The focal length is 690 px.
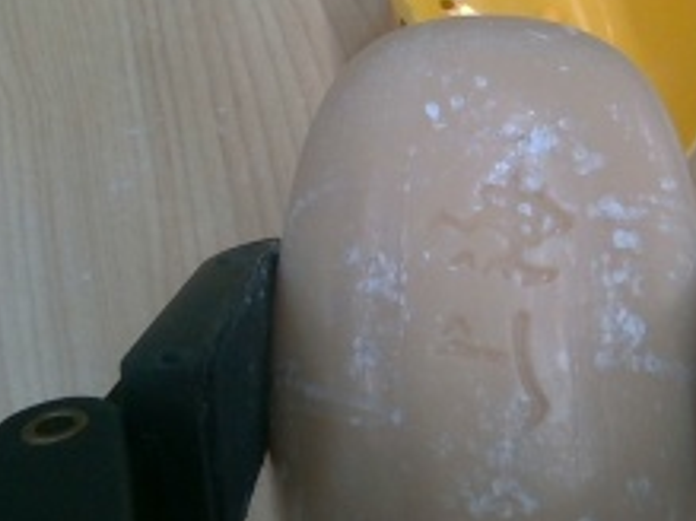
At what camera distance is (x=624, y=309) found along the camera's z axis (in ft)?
0.223

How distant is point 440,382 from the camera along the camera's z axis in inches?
2.67

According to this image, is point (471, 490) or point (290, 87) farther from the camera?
point (290, 87)

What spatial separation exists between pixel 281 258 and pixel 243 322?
11mm

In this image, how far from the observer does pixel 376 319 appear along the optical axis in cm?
7.2

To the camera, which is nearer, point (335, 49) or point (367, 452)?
point (367, 452)

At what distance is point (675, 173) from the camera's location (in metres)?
0.077

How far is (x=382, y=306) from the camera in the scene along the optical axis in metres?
0.072

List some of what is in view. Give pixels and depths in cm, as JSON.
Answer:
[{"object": "pale oval soap bar", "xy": [491, 335], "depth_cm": 6.8}]

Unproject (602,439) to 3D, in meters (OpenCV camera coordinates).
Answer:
(0.025, 0.018, 0.065)

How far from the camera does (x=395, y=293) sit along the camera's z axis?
7.1cm

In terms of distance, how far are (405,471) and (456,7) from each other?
0.164 metres

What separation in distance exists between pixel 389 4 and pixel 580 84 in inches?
6.12

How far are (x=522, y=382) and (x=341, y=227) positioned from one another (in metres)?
0.026

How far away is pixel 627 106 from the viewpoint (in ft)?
0.253

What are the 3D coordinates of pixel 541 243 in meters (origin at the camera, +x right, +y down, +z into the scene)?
(0.020, -0.002, 0.069)

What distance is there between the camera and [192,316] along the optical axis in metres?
0.076

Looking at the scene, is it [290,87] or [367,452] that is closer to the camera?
[367,452]
